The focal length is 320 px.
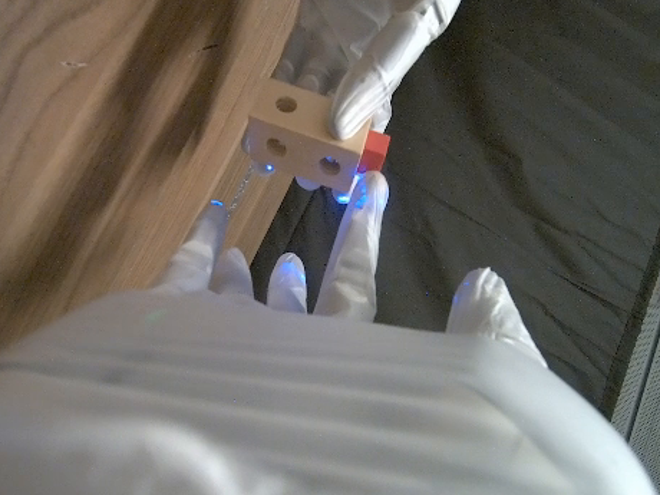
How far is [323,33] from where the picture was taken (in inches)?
8.69

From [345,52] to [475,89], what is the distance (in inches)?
26.71

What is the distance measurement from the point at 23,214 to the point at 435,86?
801 mm

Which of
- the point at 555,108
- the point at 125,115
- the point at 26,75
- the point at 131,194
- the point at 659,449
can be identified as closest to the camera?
the point at 26,75

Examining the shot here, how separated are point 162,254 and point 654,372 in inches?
62.76

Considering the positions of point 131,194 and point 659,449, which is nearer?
point 131,194

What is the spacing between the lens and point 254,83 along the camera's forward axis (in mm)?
337

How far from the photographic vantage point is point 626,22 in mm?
831

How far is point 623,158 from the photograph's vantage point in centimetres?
79.1

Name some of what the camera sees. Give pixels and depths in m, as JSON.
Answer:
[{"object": "wooden block", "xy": [304, 137], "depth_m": 0.171}, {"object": "red-headed screw", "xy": [376, 148], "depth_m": 0.183}]

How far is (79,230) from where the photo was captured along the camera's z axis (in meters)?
0.19

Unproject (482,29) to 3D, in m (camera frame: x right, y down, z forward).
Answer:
(0.355, -0.471, 0.793)

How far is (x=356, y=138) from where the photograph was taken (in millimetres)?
174

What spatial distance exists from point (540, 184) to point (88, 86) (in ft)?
2.79

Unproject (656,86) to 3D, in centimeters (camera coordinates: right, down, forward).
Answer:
(77.1, -35.0, 82.3)

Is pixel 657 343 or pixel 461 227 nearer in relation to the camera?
pixel 461 227

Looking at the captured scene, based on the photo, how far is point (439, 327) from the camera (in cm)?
68.5

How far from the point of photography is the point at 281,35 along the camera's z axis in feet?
1.15
